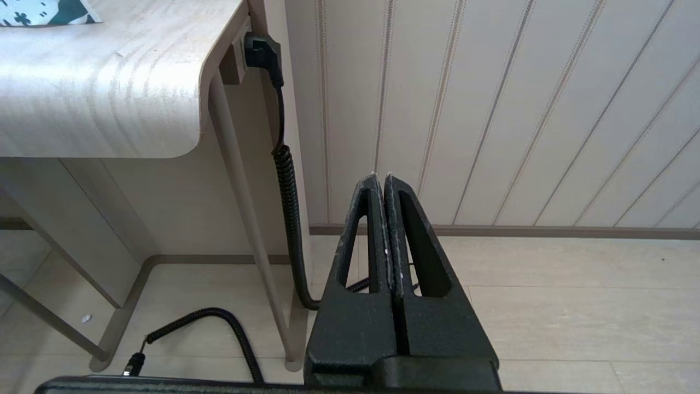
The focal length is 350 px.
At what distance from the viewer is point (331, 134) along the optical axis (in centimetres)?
82.6

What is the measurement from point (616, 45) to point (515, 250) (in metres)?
0.587

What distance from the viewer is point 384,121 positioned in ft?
2.628

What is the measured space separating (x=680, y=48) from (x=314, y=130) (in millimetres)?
739

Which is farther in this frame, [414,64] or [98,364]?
[98,364]

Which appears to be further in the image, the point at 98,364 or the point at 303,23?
the point at 98,364

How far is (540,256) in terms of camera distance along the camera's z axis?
103.0 centimetres

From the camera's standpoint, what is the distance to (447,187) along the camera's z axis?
0.964 meters

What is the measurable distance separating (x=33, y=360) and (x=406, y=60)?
113.8 cm

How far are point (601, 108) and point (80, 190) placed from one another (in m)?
1.192

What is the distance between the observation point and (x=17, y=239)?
113.3cm

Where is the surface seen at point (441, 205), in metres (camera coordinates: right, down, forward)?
(0.255, 0.023, 1.027)

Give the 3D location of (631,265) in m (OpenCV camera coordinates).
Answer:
(0.799, 0.195, 1.004)

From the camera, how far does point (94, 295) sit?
3.257 feet

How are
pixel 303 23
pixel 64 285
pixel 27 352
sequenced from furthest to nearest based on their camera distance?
pixel 64 285
pixel 27 352
pixel 303 23

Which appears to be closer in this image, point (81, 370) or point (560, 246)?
point (81, 370)

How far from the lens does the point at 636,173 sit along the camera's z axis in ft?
2.995

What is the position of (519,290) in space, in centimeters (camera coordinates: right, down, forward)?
(45.9, 25.6, 96.8)

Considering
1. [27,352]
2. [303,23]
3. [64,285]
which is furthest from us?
[64,285]

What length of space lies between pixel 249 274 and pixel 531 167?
0.834 meters

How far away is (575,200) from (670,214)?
0.316 meters

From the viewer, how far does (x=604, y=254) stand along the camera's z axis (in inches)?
40.52

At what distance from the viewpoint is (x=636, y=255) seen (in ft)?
3.349
